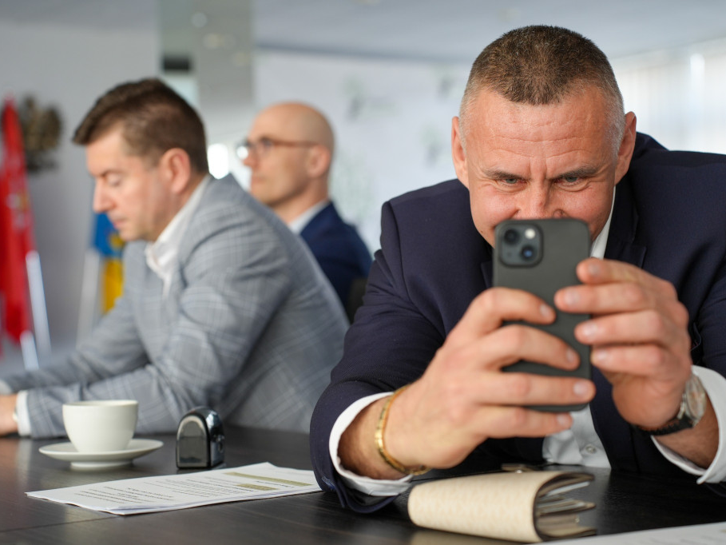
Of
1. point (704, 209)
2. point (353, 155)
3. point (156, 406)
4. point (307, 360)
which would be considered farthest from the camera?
point (353, 155)

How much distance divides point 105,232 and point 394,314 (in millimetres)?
5428

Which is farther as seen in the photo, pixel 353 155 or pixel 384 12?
pixel 353 155

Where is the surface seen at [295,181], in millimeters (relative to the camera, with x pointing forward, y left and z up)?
(3945, 300, 409)

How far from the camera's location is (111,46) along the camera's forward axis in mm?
6914

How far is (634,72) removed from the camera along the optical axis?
8.67 meters

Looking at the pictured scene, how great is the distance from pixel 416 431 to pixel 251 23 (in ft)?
19.3

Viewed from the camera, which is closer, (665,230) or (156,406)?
(665,230)

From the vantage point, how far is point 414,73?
8907 mm

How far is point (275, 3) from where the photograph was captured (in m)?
6.55

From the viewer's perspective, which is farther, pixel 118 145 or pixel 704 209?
pixel 118 145

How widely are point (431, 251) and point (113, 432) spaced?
1.85 feet

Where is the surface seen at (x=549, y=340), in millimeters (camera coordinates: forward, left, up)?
(749, -159, -58)

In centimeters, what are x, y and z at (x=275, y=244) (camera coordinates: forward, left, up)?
(210, 21, 7)

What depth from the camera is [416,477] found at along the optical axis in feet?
3.71

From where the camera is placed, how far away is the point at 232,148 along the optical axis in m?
6.15

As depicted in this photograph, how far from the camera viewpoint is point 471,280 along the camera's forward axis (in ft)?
4.40

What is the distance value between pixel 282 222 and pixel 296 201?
170 cm

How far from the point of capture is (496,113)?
3.92 ft

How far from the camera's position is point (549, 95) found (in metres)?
1.16

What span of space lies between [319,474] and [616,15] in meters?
6.95

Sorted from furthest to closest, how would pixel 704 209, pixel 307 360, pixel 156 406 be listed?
pixel 307 360
pixel 156 406
pixel 704 209

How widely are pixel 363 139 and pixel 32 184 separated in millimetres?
3226
